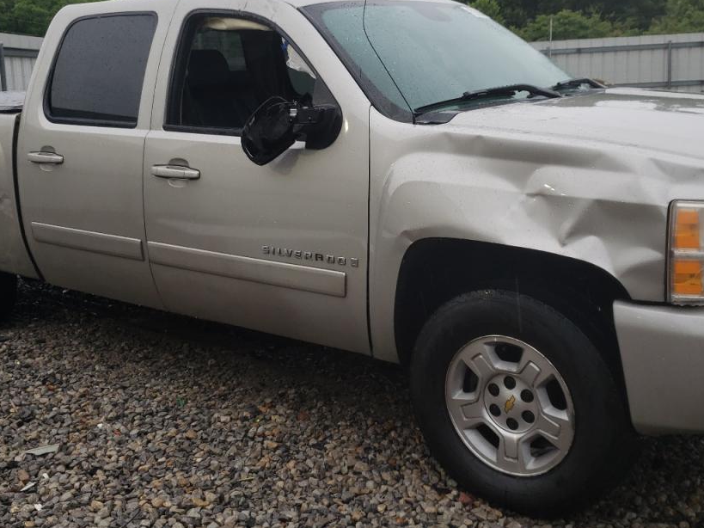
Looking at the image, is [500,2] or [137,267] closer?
[137,267]

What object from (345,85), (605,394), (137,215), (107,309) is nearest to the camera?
(605,394)

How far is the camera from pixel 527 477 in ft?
10.3

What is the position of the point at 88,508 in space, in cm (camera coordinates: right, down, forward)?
(-99, 91, 340)

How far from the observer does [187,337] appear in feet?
17.4

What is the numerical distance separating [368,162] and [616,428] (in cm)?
131

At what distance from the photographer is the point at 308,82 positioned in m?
3.80

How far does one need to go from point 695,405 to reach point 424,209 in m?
1.11

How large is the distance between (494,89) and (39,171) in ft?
8.04

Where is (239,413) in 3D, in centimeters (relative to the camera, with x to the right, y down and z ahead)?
(-53, 70, 422)

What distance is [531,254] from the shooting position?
3012 millimetres

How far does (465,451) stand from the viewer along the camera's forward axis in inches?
129

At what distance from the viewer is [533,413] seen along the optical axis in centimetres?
308

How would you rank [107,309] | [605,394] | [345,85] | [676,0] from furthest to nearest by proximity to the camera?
[676,0] → [107,309] → [345,85] → [605,394]

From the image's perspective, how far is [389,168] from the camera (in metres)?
3.31

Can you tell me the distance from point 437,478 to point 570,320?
957 mm

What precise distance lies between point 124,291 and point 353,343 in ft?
4.96

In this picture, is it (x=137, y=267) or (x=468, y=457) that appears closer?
(x=468, y=457)

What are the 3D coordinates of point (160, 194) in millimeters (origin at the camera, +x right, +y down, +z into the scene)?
(-882, -320, 4109)

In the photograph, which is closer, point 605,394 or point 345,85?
point 605,394

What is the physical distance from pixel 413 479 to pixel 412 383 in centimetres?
42

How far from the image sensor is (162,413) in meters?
4.26

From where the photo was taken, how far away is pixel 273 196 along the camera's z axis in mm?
3670
